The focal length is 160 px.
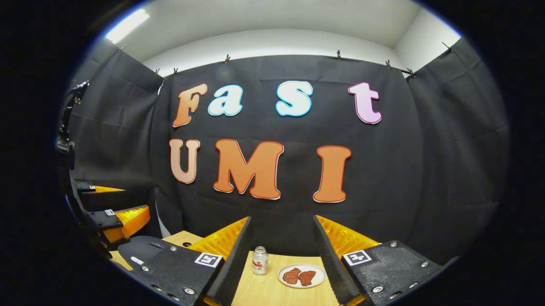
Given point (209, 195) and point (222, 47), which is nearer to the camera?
point (209, 195)

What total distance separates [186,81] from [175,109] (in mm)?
247

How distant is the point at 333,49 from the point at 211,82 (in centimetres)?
106.7

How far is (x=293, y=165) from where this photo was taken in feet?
2.276

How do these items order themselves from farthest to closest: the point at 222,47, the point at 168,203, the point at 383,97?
the point at 222,47
the point at 168,203
the point at 383,97

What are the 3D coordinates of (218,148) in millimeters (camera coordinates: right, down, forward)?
(-284, -25, 772)

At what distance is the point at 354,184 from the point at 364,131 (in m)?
0.298

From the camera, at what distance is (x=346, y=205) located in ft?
2.055

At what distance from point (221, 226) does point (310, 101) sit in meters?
0.912

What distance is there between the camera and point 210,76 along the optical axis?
83.2 centimetres

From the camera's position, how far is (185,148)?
2.724 ft

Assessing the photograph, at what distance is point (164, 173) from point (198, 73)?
2.636ft

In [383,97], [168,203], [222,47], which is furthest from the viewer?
[222,47]

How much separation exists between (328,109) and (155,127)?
107.1cm

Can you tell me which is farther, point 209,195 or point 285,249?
point 209,195

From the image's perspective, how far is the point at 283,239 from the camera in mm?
673

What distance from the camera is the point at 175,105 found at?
0.841 metres

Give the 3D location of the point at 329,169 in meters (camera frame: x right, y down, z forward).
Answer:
(0.260, 0.085, 0.659)

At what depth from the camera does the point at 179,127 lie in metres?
0.854

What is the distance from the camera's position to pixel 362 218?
59.8 centimetres

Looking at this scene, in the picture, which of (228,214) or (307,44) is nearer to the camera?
(228,214)

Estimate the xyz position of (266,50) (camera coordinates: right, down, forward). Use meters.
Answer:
(-0.063, -0.942, 0.981)

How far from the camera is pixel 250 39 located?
98.9cm
